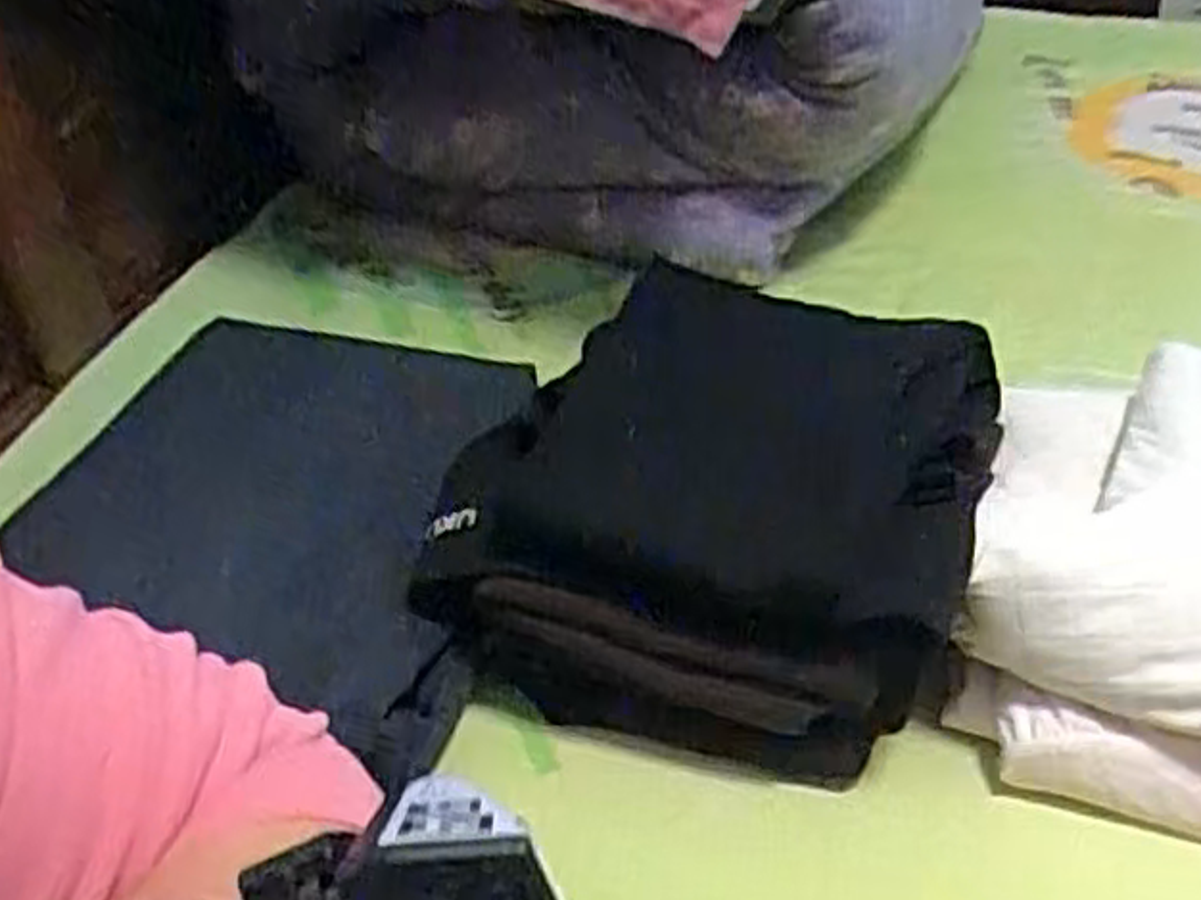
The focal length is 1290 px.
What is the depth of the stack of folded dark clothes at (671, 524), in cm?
77.8
